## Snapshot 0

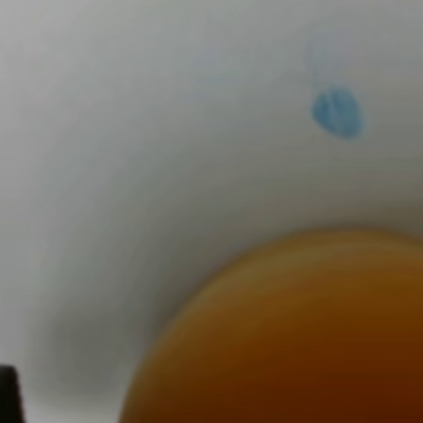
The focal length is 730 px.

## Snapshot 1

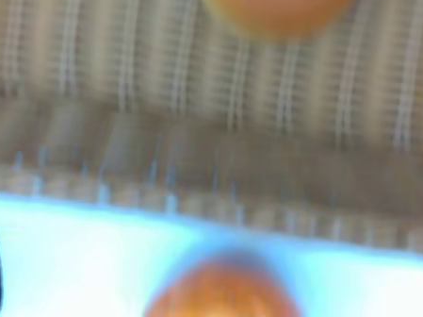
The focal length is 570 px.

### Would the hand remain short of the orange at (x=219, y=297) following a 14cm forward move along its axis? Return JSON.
{"estimate": false}

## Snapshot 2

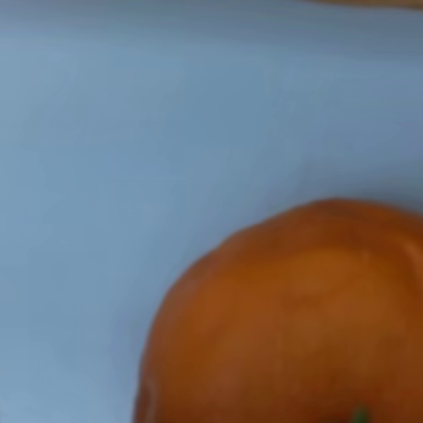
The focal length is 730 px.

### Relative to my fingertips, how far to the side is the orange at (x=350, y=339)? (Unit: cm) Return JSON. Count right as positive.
{"right_cm": 0.8}

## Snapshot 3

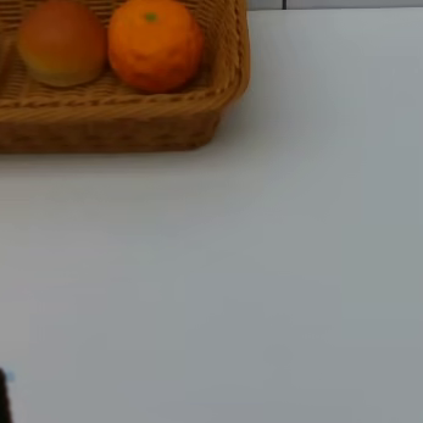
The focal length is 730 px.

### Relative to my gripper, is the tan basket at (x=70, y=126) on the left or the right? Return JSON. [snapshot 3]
{"estimate": "left"}

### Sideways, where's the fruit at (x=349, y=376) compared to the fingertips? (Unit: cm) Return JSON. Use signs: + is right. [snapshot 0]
{"right_cm": 0.7}

